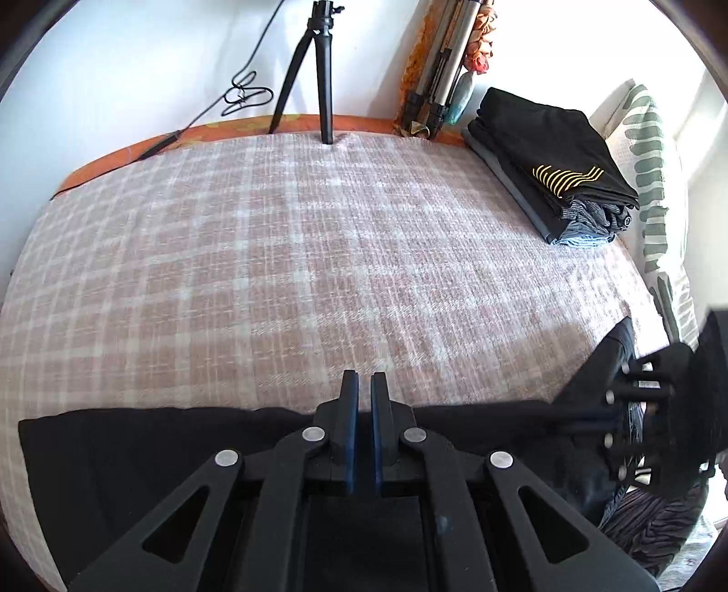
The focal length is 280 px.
Depth reading at the spot at (412,451)?
1. 4.7 in 2. 1.5 in 3. 2.6 in
Answer: 3
whats closer to the camera the spot at (330,299) or the spot at (320,168)
1. the spot at (320,168) 2. the spot at (330,299)
Answer: 2
Is the spot at (400,326) more than 3.7 in from where the picture was taken?
1. Yes 2. No
Answer: 1
What distance is the spot at (250,185) from the camera at?
1. 5.7 in 2. 19.0 in 3. 10.4 in
Answer: 3
Which sits further from the lens, the spot at (427,387) or the spot at (250,91)?
1. the spot at (427,387) 2. the spot at (250,91)
Answer: 2
